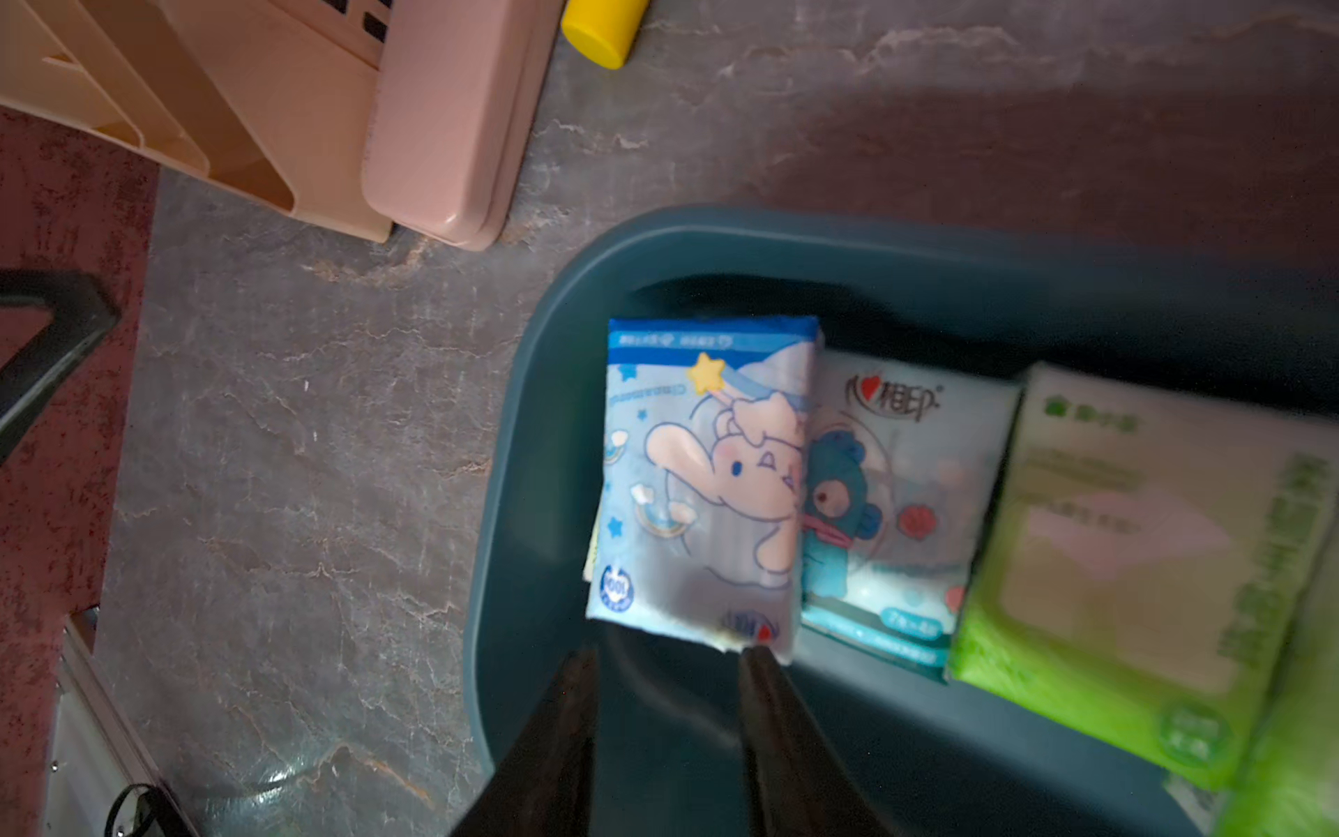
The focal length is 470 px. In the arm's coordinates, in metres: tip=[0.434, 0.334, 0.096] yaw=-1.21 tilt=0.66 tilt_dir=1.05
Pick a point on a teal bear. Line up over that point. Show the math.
Teal bear: at (833, 506)
Where the gripper would land: (693, 645)
Gap right in the picture ~ 0.028 m
Gap up in the picture ~ 0.028 m
Picture right, in the arm's axes = (cos(yaw), sin(yaw)) = (cos(-1.21), sin(-1.21)) = (0.353, -0.936)
Picture up, in the arm's axes = (-sin(yaw), cos(yaw)) = (0.936, 0.353)
Move = gap right * picture right + gap up * picture up = 0.028 * (0.353, -0.936) + 0.028 * (0.936, 0.353) = (0.036, -0.016) m
New position = tip + move = (0.434, 0.334) + (0.036, -0.016) = (0.470, 0.318) m
Length of the move = sqrt(0.036**2 + (-0.016)**2) = 0.039 m
Lined up before moving (within 0.02 m)? 0.039 >= 0.02, so no
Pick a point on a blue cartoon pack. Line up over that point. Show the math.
Blue cartoon pack: at (706, 469)
Where the gripper would land: (693, 645)
Gap right in the picture ~ 0.003 m
Gap up in the picture ~ 0.039 m
Picture right, in the arm's axes = (cos(yaw), sin(yaw)) = (cos(-1.21), sin(-1.21)) = (0.353, -0.936)
Picture up, in the arm's axes = (-sin(yaw), cos(yaw)) = (0.936, 0.353)
Move = gap right * picture right + gap up * picture up = 0.003 * (0.353, -0.936) + 0.039 * (0.936, 0.353) = (0.038, 0.011) m
New position = tip + move = (0.434, 0.334) + (0.038, 0.011) = (0.472, 0.345) m
Length of the move = sqrt(0.038**2 + 0.011**2) = 0.040 m
Lined up before moving (within 0.02 m)? 0.040 >= 0.02, so no
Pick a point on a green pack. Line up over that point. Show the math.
Green pack: at (1131, 549)
Where the gripper would land: (693, 645)
Gap right in the picture ~ 0.087 m
Gap up in the picture ~ 0.024 m
Picture right, in the arm's axes = (cos(yaw), sin(yaw)) = (cos(-1.21), sin(-1.21)) = (0.353, -0.936)
Picture up, in the arm's axes = (-sin(yaw), cos(yaw)) = (0.936, 0.353)
Move = gap right * picture right + gap up * picture up = 0.087 * (0.353, -0.936) + 0.024 * (0.936, 0.353) = (0.053, -0.073) m
New position = tip + move = (0.434, 0.334) + (0.053, -0.073) = (0.487, 0.261) m
Length of the move = sqrt(0.053**2 + (-0.073)**2) = 0.090 m
Lined up before moving (within 0.02 m)? 0.090 >= 0.02, so no
